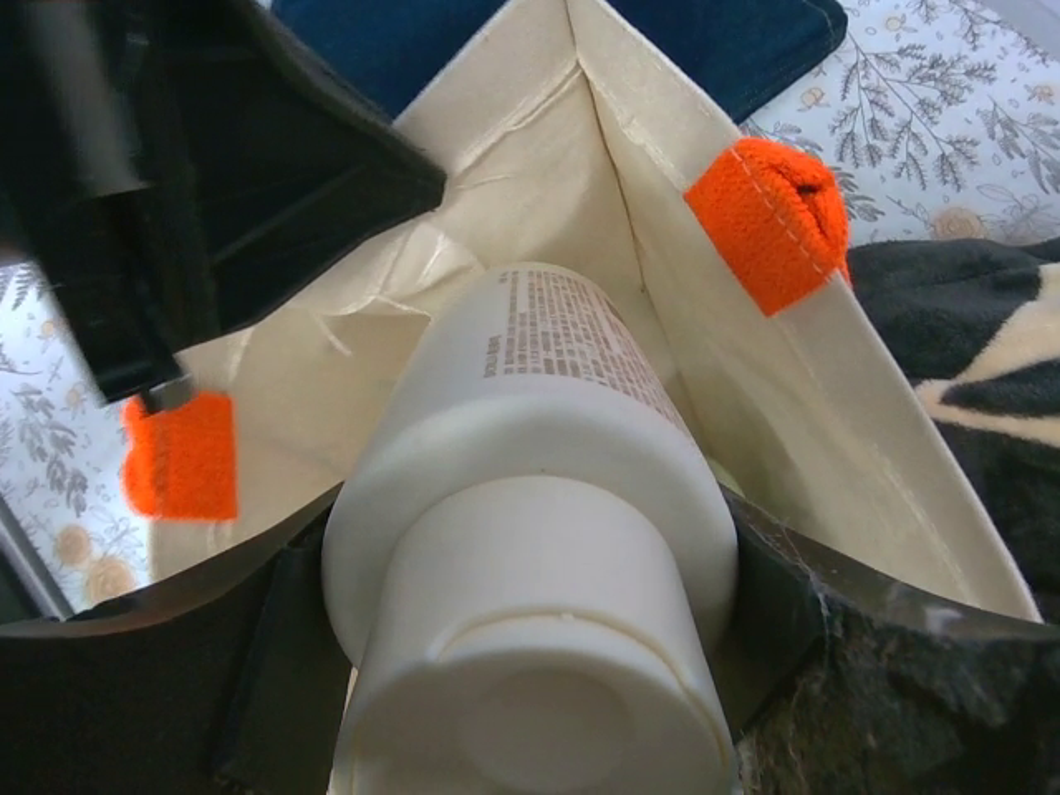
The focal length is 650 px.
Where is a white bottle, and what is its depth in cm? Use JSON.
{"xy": [532, 539], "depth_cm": 8.2}
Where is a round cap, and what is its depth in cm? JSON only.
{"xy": [535, 663], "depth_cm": 6.8}
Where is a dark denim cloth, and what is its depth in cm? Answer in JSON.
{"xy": [746, 50], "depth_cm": 39.0}
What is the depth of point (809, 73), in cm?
40.5
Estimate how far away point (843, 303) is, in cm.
14.4
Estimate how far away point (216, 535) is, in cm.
19.2
